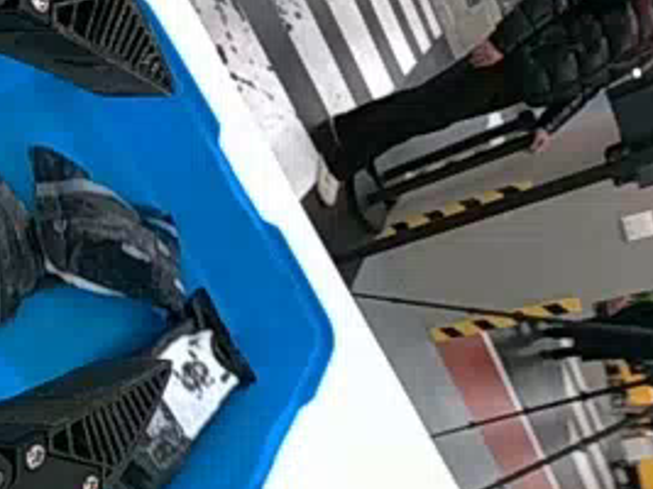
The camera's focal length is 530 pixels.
> I'd like to know which is nearer the camera: pixel (448, 443) or pixel (646, 482).
A) pixel (448, 443)
B) pixel (646, 482)
A) pixel (448, 443)
> I'd like to know which is nearer the camera: pixel (275, 436) or pixel (580, 62).
A) pixel (275, 436)
B) pixel (580, 62)
A) pixel (275, 436)
> I'd like to know which is nearer the camera: pixel (238, 155) or pixel (370, 206).
A) pixel (238, 155)
B) pixel (370, 206)
A) pixel (238, 155)
> What is the depth value of pixel (370, 433)?
A) 111 centimeters
B) 200 centimeters
C) 61 centimeters
C) 61 centimeters
> Estimate, in the real 3D scene, the distance from pixel (448, 443) to pixel (275, 436).
A) 442 centimeters
B) 159 centimeters
C) 265 centimeters
C) 265 centimeters
> need distance pixel (580, 62) to pixel (370, 433)
A) 1945 centimeters
B) 893 centimeters
C) 410 centimeters
D) 188 centimeters
D) 188 centimeters
